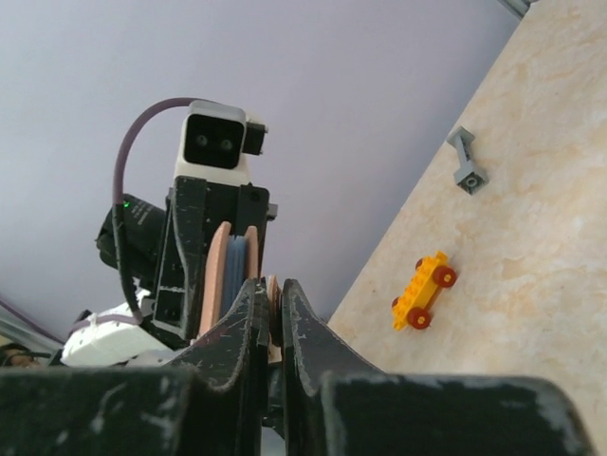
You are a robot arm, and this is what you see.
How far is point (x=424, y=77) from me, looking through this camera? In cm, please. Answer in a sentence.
Relative to the camera, point (x=424, y=77) sits at a depth of 80cm.

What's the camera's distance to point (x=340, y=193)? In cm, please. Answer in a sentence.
Point (x=340, y=193) lies at roughly 81cm from the camera.

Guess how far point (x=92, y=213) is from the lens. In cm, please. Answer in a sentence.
The camera sees point (x=92, y=213) at a depth of 73cm.

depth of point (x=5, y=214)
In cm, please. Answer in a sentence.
Looking through the camera, point (x=5, y=214) is about 70cm away.

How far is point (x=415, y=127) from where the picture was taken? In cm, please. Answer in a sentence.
In this image, the depth of point (x=415, y=127) is roughly 82cm.

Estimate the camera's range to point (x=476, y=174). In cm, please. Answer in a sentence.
In this image, the depth of point (x=476, y=174) is roughly 58cm.

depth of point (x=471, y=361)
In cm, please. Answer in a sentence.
Along the camera's viewing axis, point (x=471, y=361) is 45cm out.

